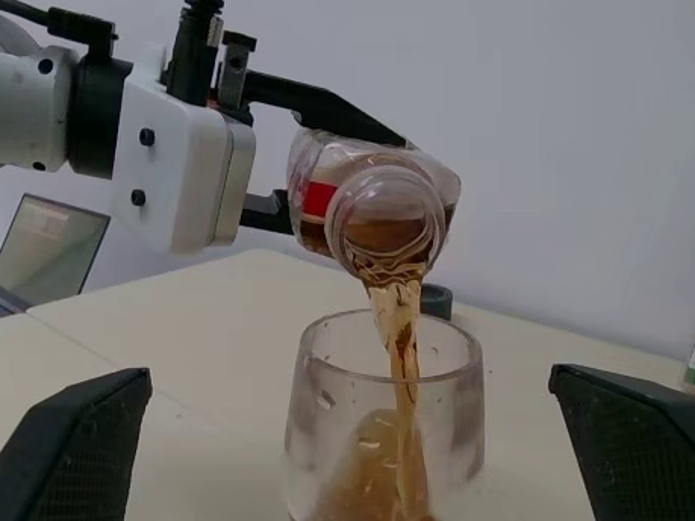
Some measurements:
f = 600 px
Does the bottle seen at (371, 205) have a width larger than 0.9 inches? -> yes
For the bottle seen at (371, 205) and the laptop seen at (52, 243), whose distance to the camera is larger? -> the laptop
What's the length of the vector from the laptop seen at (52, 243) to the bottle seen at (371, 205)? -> 90.9 centimetres
